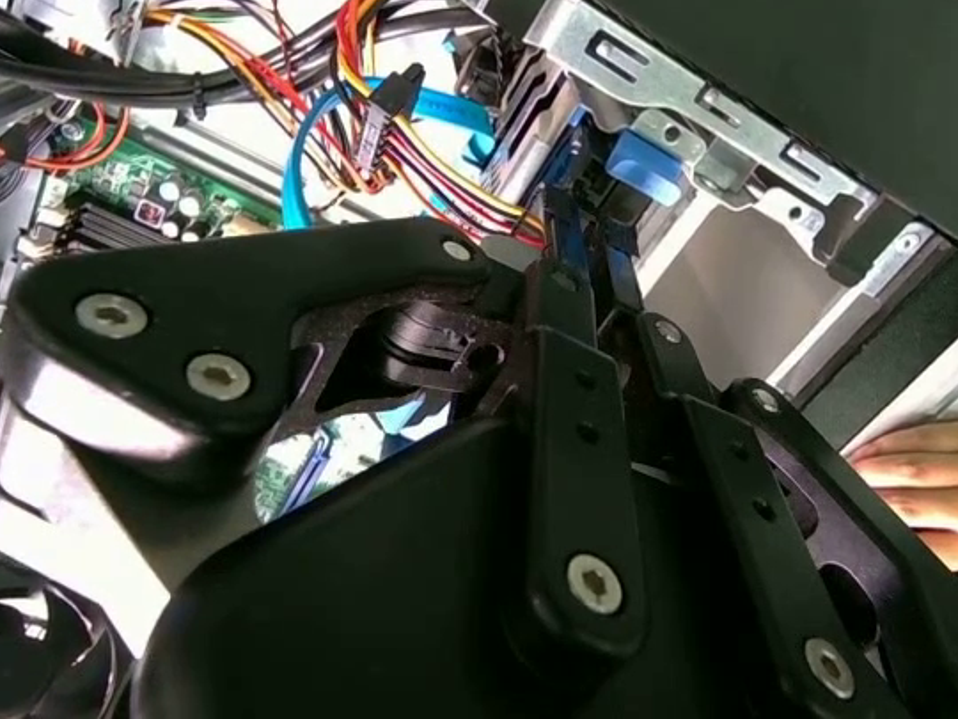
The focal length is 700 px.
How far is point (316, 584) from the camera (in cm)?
6.0
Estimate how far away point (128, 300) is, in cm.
7.2
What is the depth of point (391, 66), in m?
0.291
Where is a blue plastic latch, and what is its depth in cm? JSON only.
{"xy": [639, 164], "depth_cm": 15.2}
